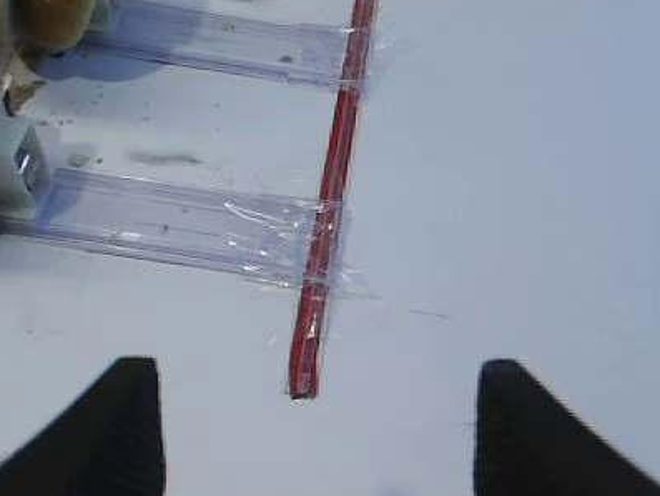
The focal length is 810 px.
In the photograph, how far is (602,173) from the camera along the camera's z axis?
369mm

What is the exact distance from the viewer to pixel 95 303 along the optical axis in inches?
12.39

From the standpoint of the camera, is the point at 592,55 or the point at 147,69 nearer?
the point at 147,69

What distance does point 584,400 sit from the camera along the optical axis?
310mm

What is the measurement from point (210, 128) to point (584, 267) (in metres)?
0.173

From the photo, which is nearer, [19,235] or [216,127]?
[19,235]

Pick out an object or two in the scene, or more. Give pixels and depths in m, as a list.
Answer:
- red strip [341, 140]: 0.368 m

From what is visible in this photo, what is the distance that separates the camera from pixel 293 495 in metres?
0.283

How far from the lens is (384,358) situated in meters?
0.312

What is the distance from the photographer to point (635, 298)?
0.335 m

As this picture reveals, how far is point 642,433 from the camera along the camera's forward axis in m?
0.305

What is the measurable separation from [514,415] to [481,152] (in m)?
0.282

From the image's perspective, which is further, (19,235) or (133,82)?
(133,82)

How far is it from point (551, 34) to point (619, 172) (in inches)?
3.58

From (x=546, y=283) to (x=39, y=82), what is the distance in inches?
9.60

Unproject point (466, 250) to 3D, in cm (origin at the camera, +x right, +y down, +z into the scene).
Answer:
(5.7, 0.1, 34.1)

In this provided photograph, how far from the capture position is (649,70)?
1.334ft

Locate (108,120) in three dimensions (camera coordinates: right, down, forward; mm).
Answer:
(-100, -57, 363)
